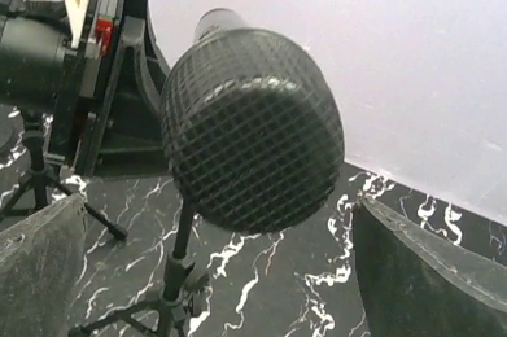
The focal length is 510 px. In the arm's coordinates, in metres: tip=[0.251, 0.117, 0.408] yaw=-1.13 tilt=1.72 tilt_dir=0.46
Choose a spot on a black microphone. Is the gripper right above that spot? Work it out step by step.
Black microphone: pixel (253, 134)
Spot straight below the gripper: (216, 210)
Error right in the image ~ 0.000 m
Error up in the image ~ -0.023 m (measured in the arm's xy plane; from this camera angle, the point appears above the landing spot)
Image right, in the arm's axes = (cos(yaw), sin(yaw)) = (cos(-1.13), sin(-1.13)) = (0.427, -0.904)
Image up, in the arm's axes = (-sin(yaw), cos(yaw)) = (0.904, 0.427)
Move = error right * image right + error up * image up = 0.000 * (0.427, -0.904) + (-0.023) * (0.904, 0.427) = (-0.021, -0.010) m
New position = tip + move = (0.251, 0.117) + (-0.021, -0.010) = (0.230, 0.107) m
Length of the move = sqrt((-0.021)**2 + (-0.010)**2) = 0.023 m
Lined up (within 0.02 m)? 0.023 >= 0.02, so no
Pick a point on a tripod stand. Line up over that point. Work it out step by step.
Tripod stand: pixel (182, 298)
Spot straight below the gripper: (216, 210)
Error right in the image ~ 0.012 m (measured in the arm's xy plane; from this camera angle, the point appears left of the landing spot)
Error up in the image ~ 0.155 m (measured in the arm's xy plane; from this camera angle, the point appears below the landing spot)
Image right, in the arm's axes = (cos(yaw), sin(yaw)) = (cos(-1.13), sin(-1.13)) = (0.427, -0.904)
Image up, in the arm's axes = (-sin(yaw), cos(yaw)) = (0.904, 0.427)
Move = error right * image right + error up * image up = 0.012 * (0.427, -0.904) + 0.155 * (0.904, 0.427) = (0.145, 0.055) m
New position = tip + move = (0.251, 0.117) + (0.145, 0.055) = (0.396, 0.172) m
Length of the move = sqrt(0.145**2 + 0.055**2) = 0.155 m
Lined up to begin with (within 0.02 m)? 0.155 >= 0.02, so no
